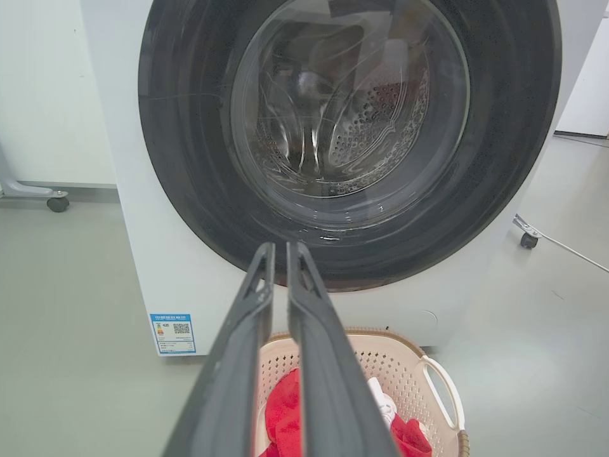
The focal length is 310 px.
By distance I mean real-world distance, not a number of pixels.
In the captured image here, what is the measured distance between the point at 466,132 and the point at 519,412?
0.570m

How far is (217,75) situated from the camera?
0.329 meters

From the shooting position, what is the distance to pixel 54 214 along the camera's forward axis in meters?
1.028

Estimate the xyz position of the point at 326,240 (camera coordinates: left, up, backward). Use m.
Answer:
(-0.032, -0.018, -0.470)

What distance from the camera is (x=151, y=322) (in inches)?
20.56

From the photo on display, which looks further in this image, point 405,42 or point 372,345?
point 372,345

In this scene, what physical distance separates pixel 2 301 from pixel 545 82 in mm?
1118

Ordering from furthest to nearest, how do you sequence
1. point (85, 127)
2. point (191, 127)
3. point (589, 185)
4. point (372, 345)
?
point (589, 185) → point (85, 127) → point (372, 345) → point (191, 127)

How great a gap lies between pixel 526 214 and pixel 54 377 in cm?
172.8

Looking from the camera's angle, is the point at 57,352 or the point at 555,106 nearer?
the point at 555,106

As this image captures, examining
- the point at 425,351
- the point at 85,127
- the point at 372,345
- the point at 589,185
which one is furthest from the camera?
the point at 589,185

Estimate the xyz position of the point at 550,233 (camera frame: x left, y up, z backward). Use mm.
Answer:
(-970, -20, -1281)

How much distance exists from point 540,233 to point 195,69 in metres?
1.419

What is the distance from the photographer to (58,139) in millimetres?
1017

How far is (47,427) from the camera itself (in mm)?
464

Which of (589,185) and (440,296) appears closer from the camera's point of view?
(440,296)

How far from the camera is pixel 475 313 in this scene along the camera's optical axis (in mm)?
847

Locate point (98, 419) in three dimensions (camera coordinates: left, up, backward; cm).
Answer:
(36.2, -33.7, -49.0)

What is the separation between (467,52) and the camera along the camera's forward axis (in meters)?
0.372

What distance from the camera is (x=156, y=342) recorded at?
557 mm

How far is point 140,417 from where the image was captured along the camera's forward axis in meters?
0.507

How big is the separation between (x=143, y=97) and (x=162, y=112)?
0.92 inches

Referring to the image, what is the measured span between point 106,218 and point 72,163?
25.5cm
